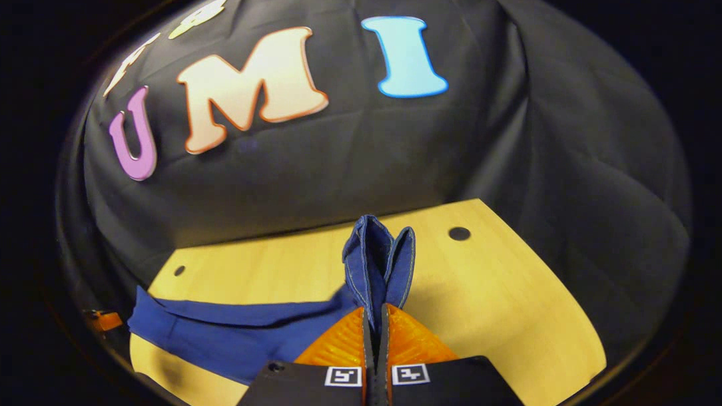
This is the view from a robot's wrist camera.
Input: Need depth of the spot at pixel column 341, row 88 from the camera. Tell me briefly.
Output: Close to 0.321m.
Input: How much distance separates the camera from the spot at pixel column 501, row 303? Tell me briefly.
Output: I'd say 0.218m.
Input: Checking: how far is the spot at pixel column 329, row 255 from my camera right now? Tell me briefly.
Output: Maybe 0.383m.
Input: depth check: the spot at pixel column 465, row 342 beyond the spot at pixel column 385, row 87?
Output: no
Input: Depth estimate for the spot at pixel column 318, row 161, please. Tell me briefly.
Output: It's roughly 0.392m from the lens.
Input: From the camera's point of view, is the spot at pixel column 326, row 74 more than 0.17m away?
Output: yes
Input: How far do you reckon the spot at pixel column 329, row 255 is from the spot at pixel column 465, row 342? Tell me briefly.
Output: 0.281m
